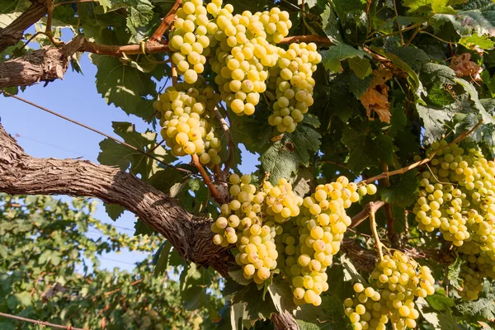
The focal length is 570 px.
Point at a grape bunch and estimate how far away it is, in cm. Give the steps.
Position in the image: (319, 238)
Edge pixels: (294, 302), (344, 176)
Apparent size = sqrt((344 - 294)**2 + (302 - 176)**2) = 136 px
Real size ~ 13.8 cm
Distance = focal length * real size / apparent size = 570 * 13.8 / 136 = 57.8 cm
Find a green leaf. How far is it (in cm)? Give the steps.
Position in the image: (131, 154)
Edge pixels: (101, 142), (172, 161)
Apparent size = sqrt((172 - 101)**2 + (161 - 142)**2) = 73 px
Real size ~ 10.3 cm
Distance = focal length * real size / apparent size = 570 * 10.3 / 73 = 80.4 cm
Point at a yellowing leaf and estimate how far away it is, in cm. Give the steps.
Position in the image: (378, 96)
Edge pixels: (379, 70), (380, 120)
Apparent size = sqrt((380 - 379)**2 + (120 - 70)**2) = 50 px
Real size ~ 6.2 cm
Distance = focal length * real size / apparent size = 570 * 6.2 / 50 = 70.7 cm
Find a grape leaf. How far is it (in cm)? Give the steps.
Position in the image: (124, 86)
Edge pixels: (90, 55), (153, 112)
Apparent size = sqrt((153 - 90)**2 + (112 - 55)**2) = 85 px
Real size ~ 11.9 cm
Distance = focal length * real size / apparent size = 570 * 11.9 / 85 = 79.8 cm
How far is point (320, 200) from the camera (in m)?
0.593
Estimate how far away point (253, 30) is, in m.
0.594
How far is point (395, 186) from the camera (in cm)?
75.4
